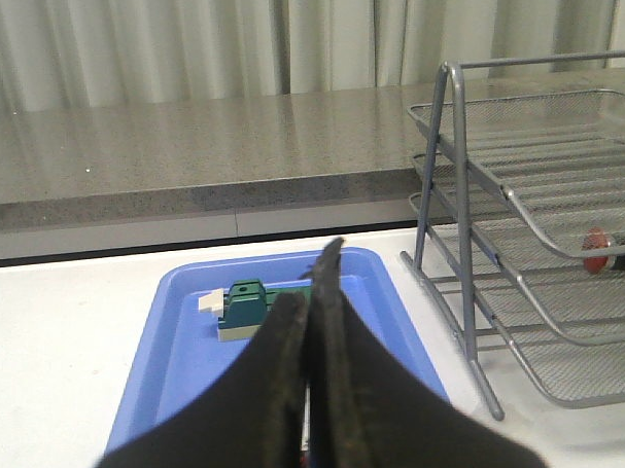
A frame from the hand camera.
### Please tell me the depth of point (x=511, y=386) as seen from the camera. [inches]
18.1 in, roughly.

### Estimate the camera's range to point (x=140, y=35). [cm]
Close to 113.4 cm.

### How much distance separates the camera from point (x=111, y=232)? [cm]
Point (x=111, y=232) sits about 71.6 cm away.

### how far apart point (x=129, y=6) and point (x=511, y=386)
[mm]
That's roughly 1092 mm.

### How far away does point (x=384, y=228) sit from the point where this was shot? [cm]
I'd estimate 76.1 cm.

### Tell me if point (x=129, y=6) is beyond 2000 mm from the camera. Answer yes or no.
No

